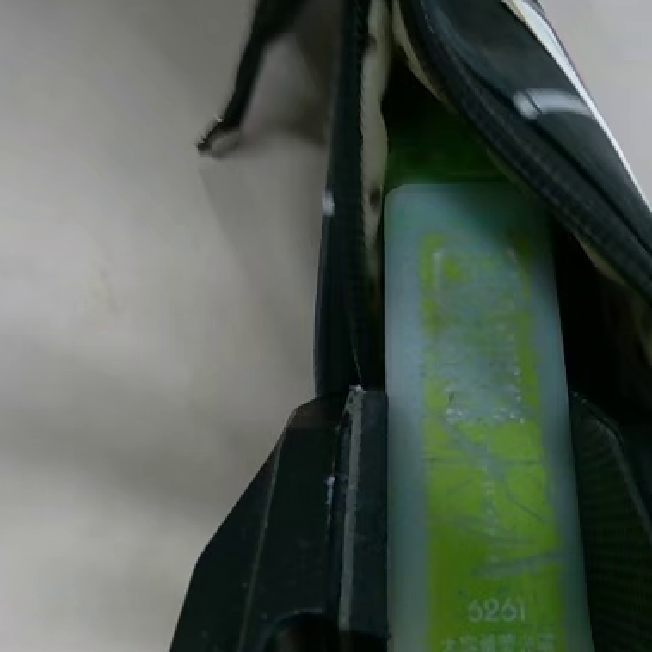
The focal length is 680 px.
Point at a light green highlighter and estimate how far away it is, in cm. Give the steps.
Pixel: (484, 439)
Endpoints: (389, 431), (569, 422)
Size in the image = √((569 − 389)² + (431 − 422)²) = 180 px
Physical size ≈ 2.2 cm
Depth = focal length × physical size ÷ size in the image = 680 × 2.2 ÷ 180 = 8.3 cm
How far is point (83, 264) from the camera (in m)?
0.135
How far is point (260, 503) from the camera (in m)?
0.069
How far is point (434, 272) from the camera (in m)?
0.089
